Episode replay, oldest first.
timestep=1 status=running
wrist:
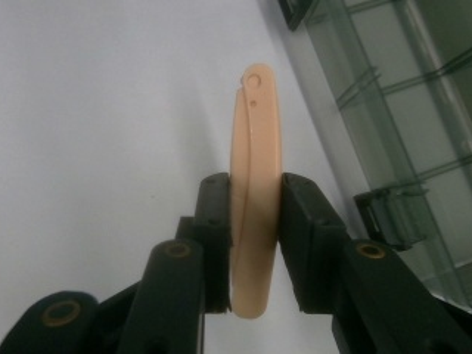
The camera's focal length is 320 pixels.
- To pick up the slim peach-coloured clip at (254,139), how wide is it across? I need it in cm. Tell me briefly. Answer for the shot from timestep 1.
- Just about 1.3 centimetres.
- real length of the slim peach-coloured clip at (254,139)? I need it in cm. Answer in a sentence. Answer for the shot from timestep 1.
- It comes to about 7.4 centimetres.
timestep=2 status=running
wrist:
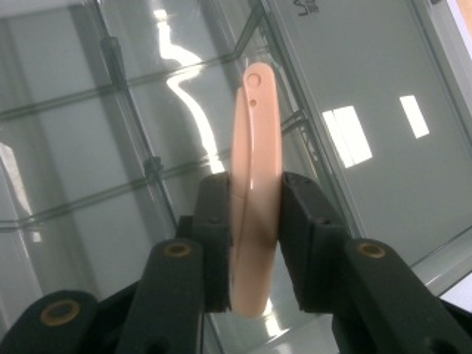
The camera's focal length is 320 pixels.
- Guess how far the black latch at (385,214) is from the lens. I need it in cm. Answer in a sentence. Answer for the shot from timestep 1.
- The depth is 13.7 centimetres.
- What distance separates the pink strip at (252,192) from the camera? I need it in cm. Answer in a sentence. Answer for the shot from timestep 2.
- It's roughly 8.6 centimetres from the lens.
